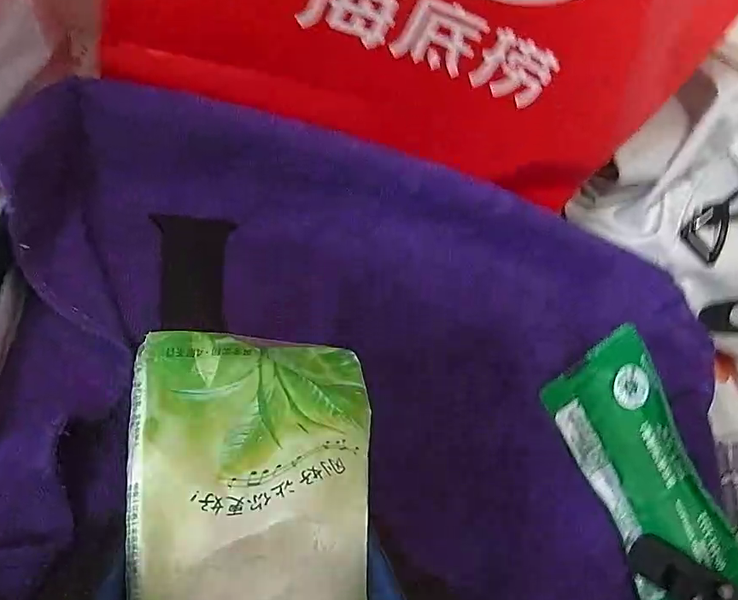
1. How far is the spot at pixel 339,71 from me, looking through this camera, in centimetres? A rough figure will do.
18 centimetres
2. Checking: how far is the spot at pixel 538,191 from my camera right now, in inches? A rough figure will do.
10 inches
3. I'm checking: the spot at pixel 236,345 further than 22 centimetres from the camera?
no
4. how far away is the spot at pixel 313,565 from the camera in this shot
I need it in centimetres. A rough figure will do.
10 centimetres
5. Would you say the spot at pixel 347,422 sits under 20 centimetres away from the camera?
yes
